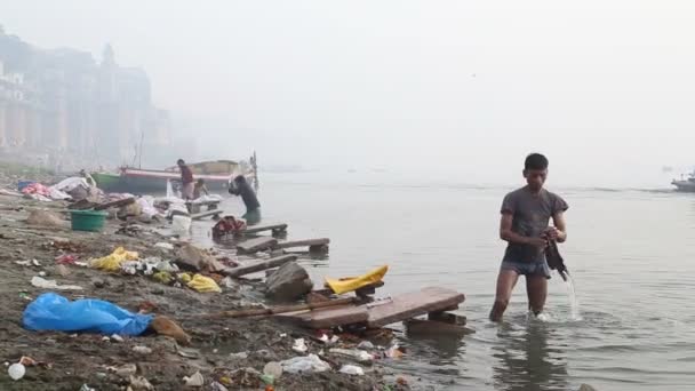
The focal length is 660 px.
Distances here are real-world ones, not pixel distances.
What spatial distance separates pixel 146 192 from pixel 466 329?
3464cm

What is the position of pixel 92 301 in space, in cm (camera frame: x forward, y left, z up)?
(518, 201, -83)

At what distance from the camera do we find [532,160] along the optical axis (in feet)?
21.8

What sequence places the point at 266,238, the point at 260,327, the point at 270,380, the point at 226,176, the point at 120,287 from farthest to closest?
the point at 226,176 → the point at 266,238 → the point at 120,287 → the point at 260,327 → the point at 270,380

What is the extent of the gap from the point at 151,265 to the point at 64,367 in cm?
461

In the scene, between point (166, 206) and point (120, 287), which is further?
point (166, 206)

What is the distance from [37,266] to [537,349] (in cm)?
564

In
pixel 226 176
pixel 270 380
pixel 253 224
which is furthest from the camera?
pixel 226 176

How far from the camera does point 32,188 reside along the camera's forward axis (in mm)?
22656

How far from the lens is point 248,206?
23047 mm

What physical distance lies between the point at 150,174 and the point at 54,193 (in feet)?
55.3

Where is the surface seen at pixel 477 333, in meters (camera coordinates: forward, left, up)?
(6.91, -1.36, -1.45)

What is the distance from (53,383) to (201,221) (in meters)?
17.4

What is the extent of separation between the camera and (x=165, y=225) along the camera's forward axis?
1809 cm

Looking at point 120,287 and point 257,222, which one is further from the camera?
point 257,222

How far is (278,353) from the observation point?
530 cm

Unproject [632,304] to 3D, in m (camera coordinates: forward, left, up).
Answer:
(8.96, -3.89, -1.49)

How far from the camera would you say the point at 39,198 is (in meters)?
20.9

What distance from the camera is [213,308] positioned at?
7.07 m

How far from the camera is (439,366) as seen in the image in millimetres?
5680

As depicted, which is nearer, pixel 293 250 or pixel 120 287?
pixel 120 287

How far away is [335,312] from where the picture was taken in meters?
6.30

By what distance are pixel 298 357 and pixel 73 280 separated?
11.2 ft
